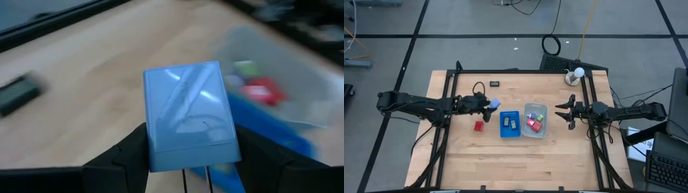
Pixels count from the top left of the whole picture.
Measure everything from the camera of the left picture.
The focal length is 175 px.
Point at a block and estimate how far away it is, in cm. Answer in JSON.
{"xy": [187, 116], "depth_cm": 9.0}
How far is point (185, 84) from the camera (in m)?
0.098
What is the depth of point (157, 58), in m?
0.335
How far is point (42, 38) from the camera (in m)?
0.297
